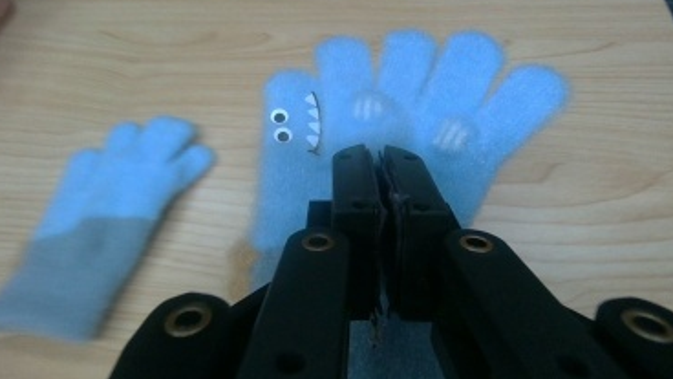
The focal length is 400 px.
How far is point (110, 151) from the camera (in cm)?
23.7
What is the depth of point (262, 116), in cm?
25.1
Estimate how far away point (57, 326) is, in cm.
17.3
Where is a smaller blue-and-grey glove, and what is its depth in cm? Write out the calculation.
Position in the image: (97, 218)
Opposite edges: (25, 333), (171, 117)
Apparent size = √((171 − 25)² + (333 − 117)²) = 261 px
Real size ≈ 12.9 cm
Distance from the camera = focal length × real size / apparent size = 400 × 12.9 / 261 = 19.8 cm
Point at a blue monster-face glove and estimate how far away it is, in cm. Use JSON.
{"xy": [414, 88], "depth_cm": 23.0}
